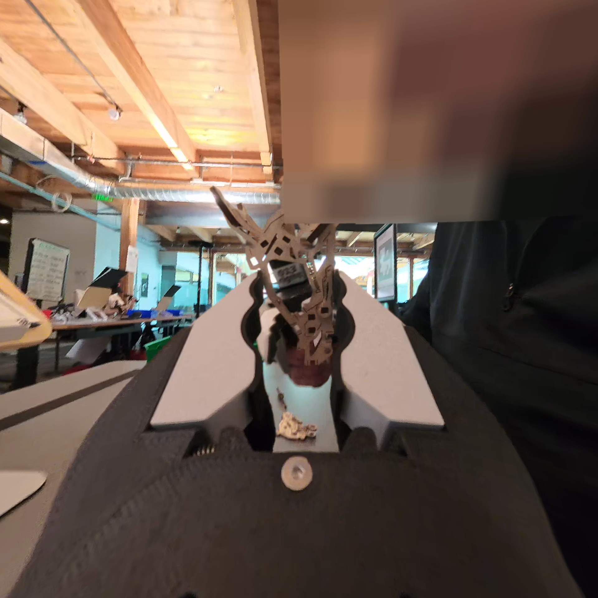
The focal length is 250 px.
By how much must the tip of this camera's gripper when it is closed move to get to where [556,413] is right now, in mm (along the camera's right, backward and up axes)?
(185, -29, -98)

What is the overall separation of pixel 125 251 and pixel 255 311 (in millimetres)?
5180

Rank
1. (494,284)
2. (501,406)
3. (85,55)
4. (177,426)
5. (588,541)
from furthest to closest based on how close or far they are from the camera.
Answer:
1. (85,55)
2. (494,284)
3. (501,406)
4. (588,541)
5. (177,426)

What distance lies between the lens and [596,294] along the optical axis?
176mm

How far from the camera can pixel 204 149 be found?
4.09 m

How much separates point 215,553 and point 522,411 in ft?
0.84

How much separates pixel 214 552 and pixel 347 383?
4.5cm

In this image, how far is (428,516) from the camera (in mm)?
44

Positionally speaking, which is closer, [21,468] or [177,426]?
[177,426]

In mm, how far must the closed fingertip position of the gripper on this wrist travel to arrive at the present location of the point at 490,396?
219

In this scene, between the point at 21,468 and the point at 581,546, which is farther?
the point at 21,468

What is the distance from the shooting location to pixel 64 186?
438.8 centimetres

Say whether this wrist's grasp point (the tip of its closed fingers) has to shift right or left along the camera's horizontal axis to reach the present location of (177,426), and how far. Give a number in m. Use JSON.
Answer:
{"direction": "left", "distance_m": 0.030}

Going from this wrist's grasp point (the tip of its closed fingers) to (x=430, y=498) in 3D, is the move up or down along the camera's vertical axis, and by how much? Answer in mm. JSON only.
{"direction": "down", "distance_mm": 52}

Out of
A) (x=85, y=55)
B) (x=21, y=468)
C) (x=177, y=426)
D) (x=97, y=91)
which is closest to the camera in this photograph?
(x=177, y=426)

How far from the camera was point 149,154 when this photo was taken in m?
4.20

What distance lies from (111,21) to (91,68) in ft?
2.88

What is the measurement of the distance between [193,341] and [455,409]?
0.263ft

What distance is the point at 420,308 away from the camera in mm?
415

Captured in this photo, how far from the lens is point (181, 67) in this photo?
8.896 feet

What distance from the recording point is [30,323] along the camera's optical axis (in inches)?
12.33

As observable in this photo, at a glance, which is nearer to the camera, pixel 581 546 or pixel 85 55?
pixel 581 546

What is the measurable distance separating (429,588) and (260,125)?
3.71 m

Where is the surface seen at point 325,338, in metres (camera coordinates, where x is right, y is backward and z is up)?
(0.016, -0.146, -0.023)

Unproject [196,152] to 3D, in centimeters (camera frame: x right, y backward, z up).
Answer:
(-167.2, -408.7, 239.2)

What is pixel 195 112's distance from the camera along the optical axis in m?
3.34

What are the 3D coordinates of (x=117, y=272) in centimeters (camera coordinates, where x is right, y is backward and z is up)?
(-182.5, -252.4, 26.5)
